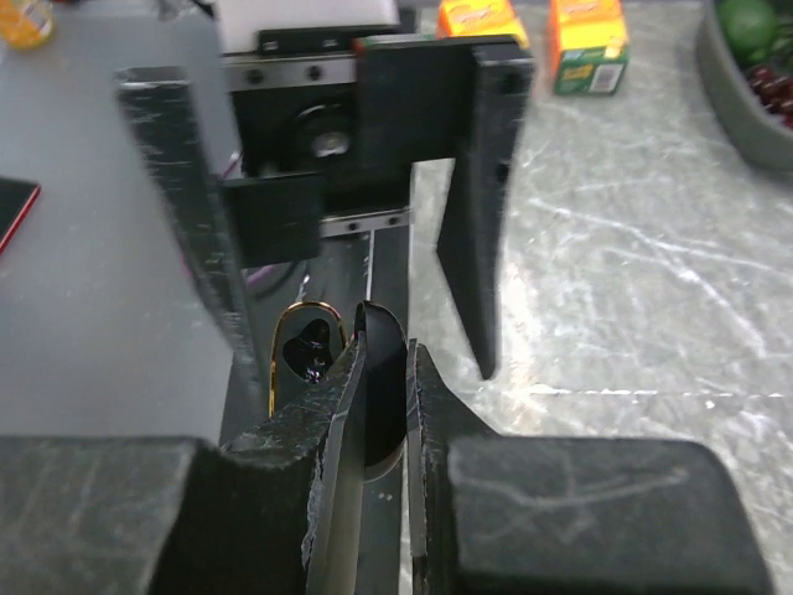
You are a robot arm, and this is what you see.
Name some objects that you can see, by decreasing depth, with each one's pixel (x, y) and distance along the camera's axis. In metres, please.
- orange and green box: [589, 48]; 0.519 m
- dark red fruit: [760, 72]; 0.498 m
- dark red fruit: [772, 105]; 0.478 m
- gray bowl: [762, 140]; 0.463 m

